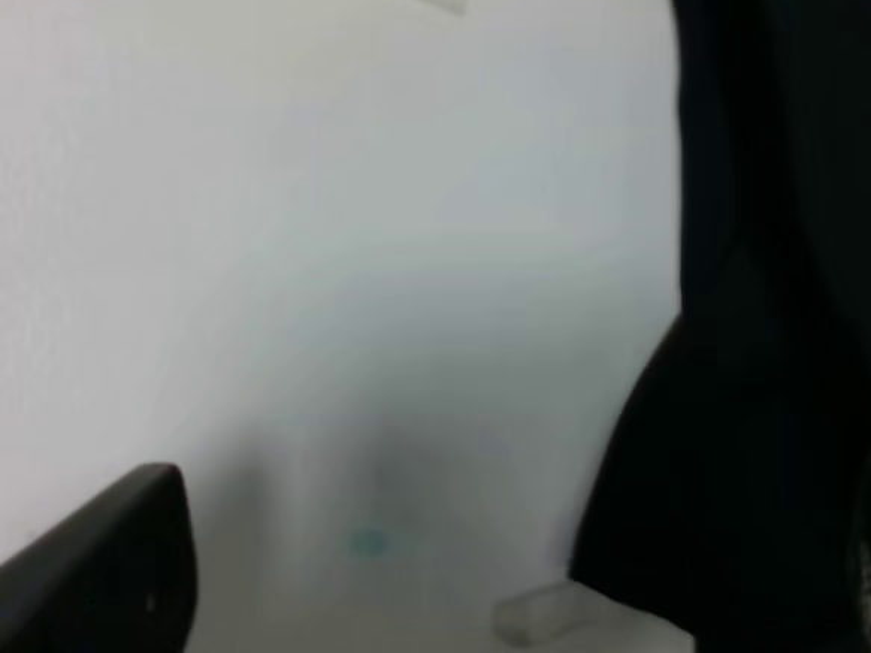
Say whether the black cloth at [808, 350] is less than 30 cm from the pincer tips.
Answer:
yes
